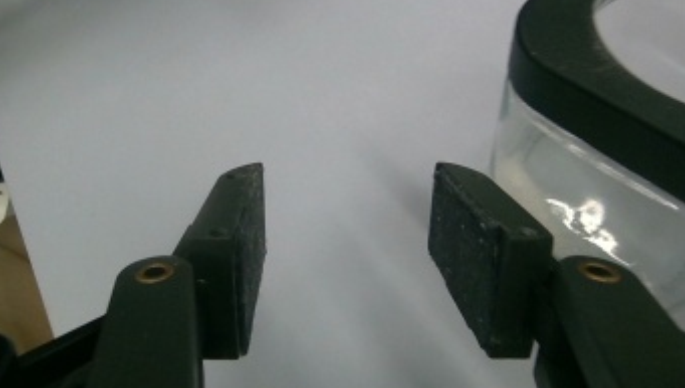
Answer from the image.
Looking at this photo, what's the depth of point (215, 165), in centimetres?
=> 20.4 centimetres.
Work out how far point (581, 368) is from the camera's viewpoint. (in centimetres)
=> 6.0 centimetres.
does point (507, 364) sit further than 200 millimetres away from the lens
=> No.
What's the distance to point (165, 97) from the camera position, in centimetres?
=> 23.2 centimetres.
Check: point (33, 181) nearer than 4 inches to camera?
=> No.
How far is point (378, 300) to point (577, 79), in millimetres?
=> 99 millimetres.
